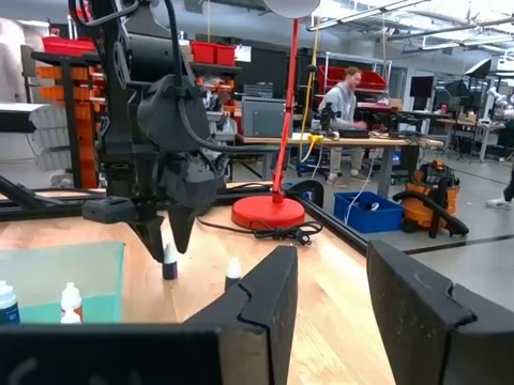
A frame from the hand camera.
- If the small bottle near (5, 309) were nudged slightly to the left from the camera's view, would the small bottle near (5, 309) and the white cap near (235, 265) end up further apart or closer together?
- Further apart
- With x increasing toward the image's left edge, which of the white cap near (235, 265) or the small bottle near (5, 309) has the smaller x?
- The white cap
